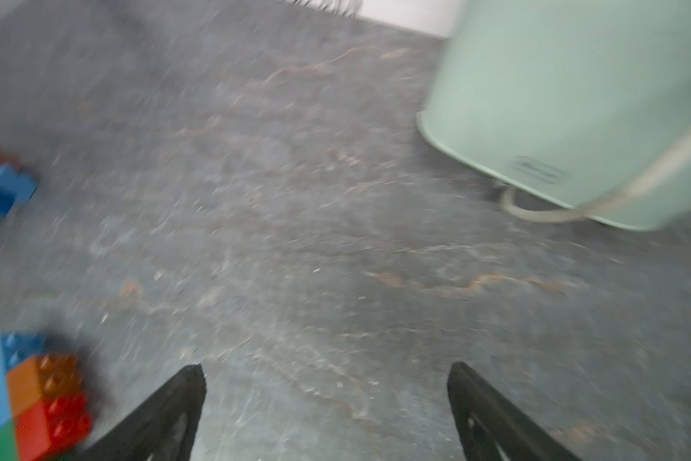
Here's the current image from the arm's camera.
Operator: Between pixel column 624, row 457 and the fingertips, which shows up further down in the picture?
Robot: Pixel column 624, row 457.
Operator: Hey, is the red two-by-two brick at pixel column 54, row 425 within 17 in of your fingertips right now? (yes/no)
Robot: Yes.
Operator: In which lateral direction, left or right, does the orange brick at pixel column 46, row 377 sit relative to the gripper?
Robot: Left.
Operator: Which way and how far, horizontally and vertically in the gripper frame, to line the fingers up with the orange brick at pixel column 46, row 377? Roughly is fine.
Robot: Left: 21 cm, then down: 9 cm.
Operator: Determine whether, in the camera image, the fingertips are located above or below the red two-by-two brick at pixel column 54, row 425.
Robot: Above.
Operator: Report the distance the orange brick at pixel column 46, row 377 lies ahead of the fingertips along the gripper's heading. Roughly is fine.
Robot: 6 cm.
